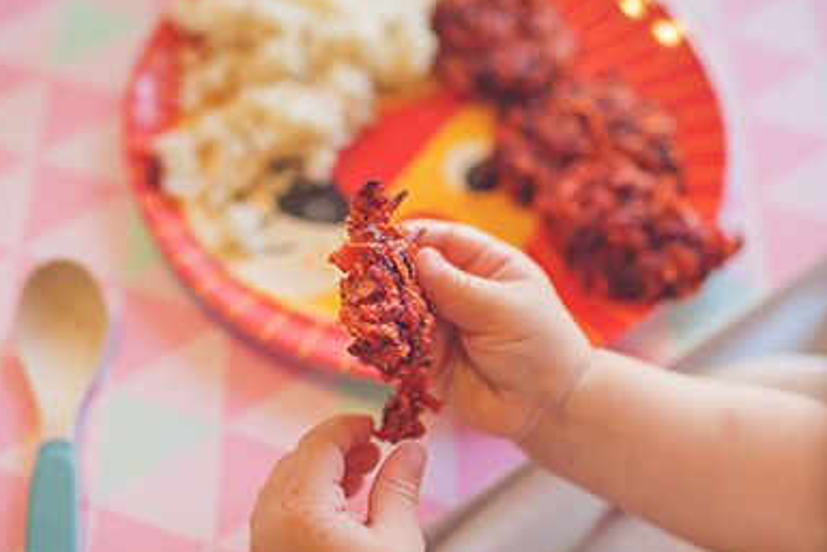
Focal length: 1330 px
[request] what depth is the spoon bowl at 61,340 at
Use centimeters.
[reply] 39.2 centimeters.
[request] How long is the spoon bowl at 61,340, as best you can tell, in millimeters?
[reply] 52 millimeters.
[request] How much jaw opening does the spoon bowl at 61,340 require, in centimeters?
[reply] 2.7 centimeters.
